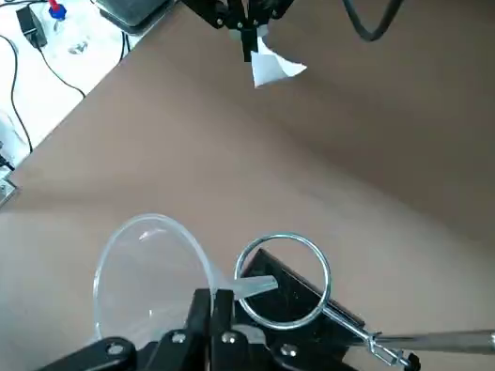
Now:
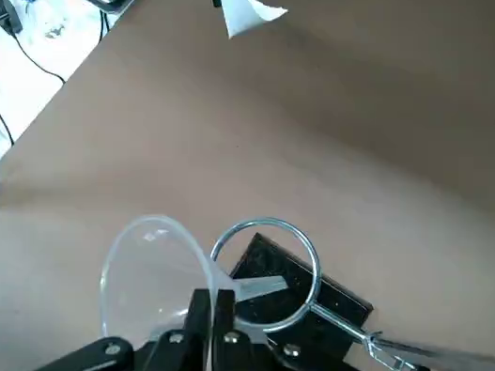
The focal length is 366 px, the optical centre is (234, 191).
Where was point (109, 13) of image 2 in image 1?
[130, 35]
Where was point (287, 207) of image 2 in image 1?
[289, 226]
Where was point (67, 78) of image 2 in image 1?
[87, 92]
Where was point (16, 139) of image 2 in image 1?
[35, 147]
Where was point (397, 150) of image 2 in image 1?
[392, 180]
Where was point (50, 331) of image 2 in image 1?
[57, 331]
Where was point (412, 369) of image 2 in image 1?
[406, 365]
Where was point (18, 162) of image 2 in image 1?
[35, 169]
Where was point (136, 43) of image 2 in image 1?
[155, 65]
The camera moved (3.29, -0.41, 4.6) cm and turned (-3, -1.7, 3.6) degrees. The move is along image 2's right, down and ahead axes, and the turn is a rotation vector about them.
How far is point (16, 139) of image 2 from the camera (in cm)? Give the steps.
In image 1: (35, 147)
Lens distortion: small
Corrected for the turn = (35, 147) rotated by (3, 1.7, -3.6) degrees = (45, 140)
Disparity in x = 45 - 16 = 29 px
Pixels from centre = 45 - 234 = -189 px
Depth = (focal length * move right - pixels from centre * move ahead) / disparity = (366 * 3.29 - (-189) * 4.6) / 29 = (1204.14 - (-869.4)) / 29 = 2073.54 / 29 = 71.5 cm
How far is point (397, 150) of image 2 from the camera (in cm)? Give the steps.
In image 1: (392, 180)
Lens distortion: small
Corrected for the turn = (392, 180) rotated by (3, 1.7, -3.6) degrees = (404, 150)
Disparity in x = 404 - 397 = 7 px, too small to triangulate
Depth ~ 61.9 cm
